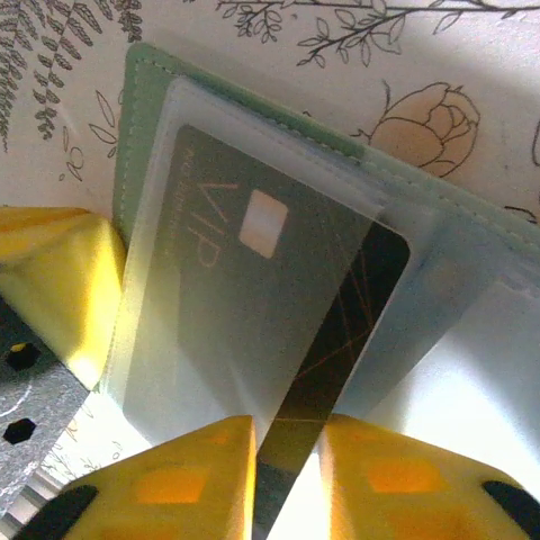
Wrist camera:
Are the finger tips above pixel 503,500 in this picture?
Yes.
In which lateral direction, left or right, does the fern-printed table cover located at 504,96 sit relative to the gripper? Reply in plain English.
Relative to my fingers, the fern-printed table cover located at 504,96 is on my right.
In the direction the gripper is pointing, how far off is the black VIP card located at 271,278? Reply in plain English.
Along the gripper's pointing direction, the black VIP card located at 271,278 lies ahead of the fingertips by 7 mm.
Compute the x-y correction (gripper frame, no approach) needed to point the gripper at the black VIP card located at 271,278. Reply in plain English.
The in-plane displacement from the gripper axis to the black VIP card located at 271,278 amounts to 3 mm left and 34 mm up.
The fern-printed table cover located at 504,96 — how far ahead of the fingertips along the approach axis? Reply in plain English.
The fingertips would come level with the fern-printed table cover located at 504,96 after a forward move of 6 mm.
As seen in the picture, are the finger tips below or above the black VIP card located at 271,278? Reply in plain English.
The finger tips appear below the black VIP card located at 271,278 in the picture.
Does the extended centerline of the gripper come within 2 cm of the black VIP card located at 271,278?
No
